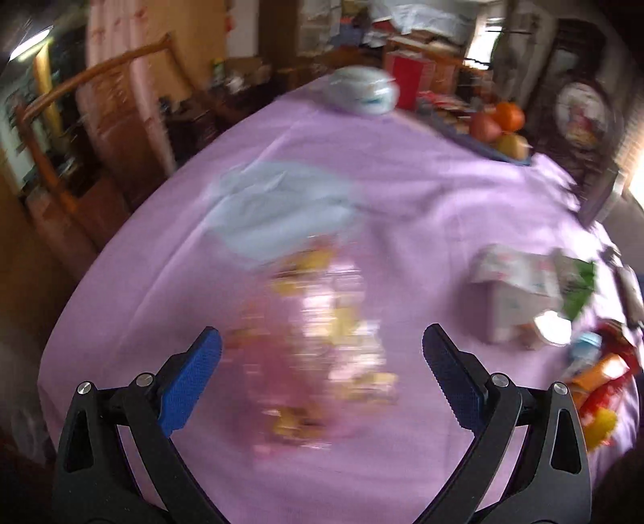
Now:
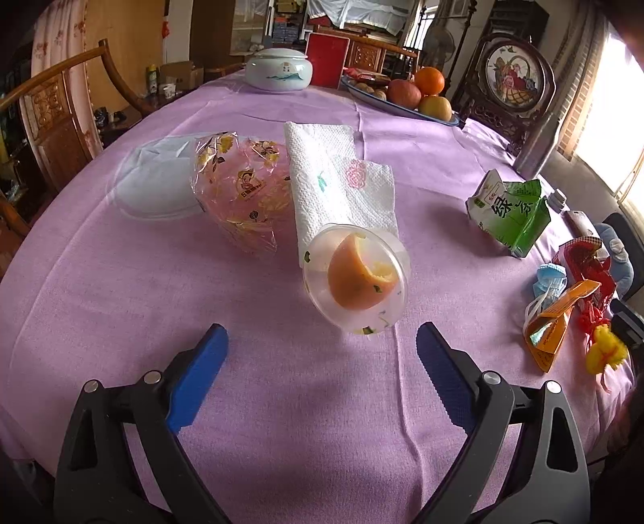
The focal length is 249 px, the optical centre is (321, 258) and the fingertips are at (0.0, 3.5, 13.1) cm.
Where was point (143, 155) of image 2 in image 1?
[234, 182]
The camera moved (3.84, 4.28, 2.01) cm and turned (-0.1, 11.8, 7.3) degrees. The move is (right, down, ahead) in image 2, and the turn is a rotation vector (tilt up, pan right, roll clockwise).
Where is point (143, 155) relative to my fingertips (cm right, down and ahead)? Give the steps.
Match in image 1: (234, 182)
Lens distortion: too large to triangulate
Estimated depth ≈ 19.4 cm
Right of the camera ≈ -18.6 cm
Down from the camera ≈ -10.8 cm
From the fingertips = (right, down, depth) − fingertips = (-18.6, -10.8, 19.4) − (0.0, 3.5, 13.1) = (-18.6, -14.3, 6.3) cm
If I closed now, would that point be between the fingertips? no
